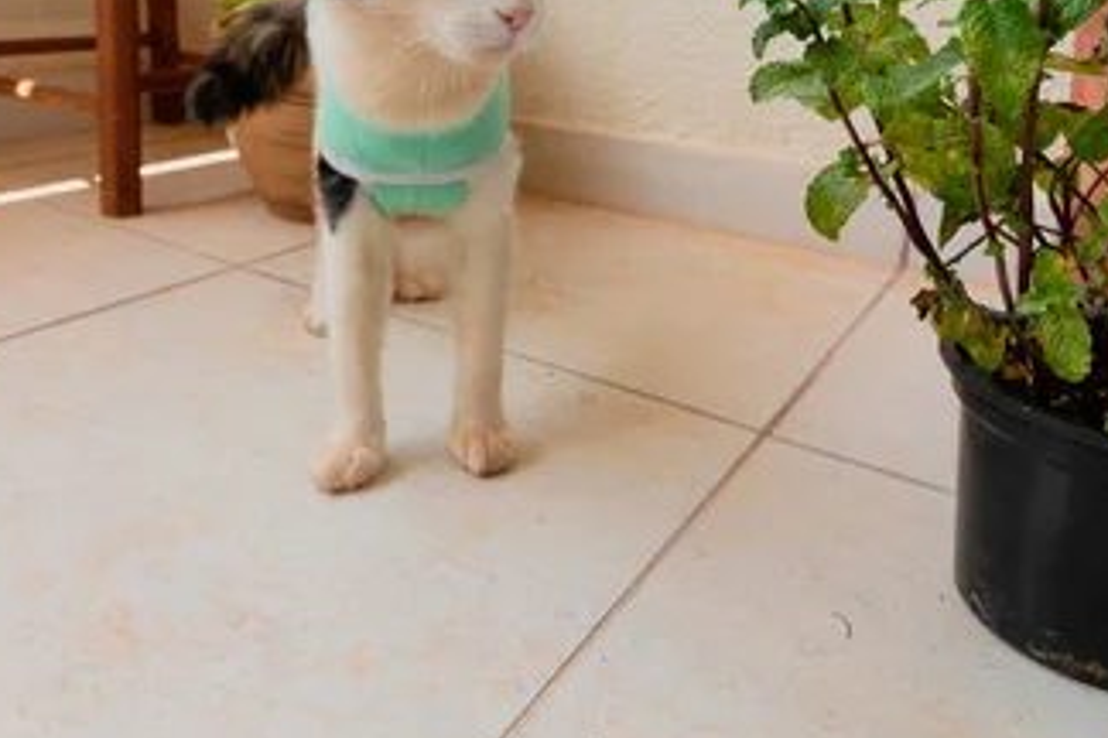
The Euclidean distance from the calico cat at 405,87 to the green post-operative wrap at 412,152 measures 3.2 centimeters.
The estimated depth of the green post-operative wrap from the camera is 56.2 centimeters.
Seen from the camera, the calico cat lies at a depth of 55.9 centimeters.
